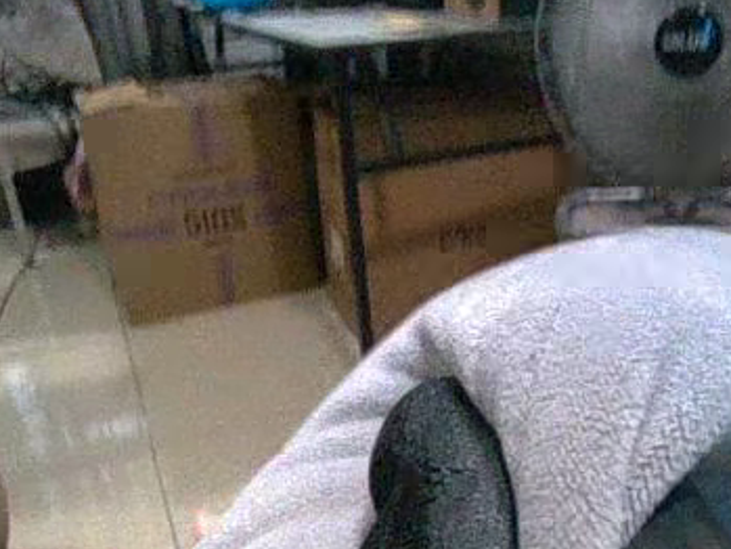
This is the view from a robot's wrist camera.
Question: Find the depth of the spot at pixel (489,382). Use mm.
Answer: Roughly 75 mm.

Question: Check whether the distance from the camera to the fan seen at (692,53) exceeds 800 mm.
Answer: yes

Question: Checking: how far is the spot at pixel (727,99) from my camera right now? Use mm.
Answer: Maybe 1210 mm.

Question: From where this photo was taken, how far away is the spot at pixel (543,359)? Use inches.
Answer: About 2.8 in from the camera.

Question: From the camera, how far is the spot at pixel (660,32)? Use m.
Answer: Its depth is about 1.187 m.

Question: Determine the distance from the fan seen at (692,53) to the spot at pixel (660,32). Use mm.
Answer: It comes to 53 mm.

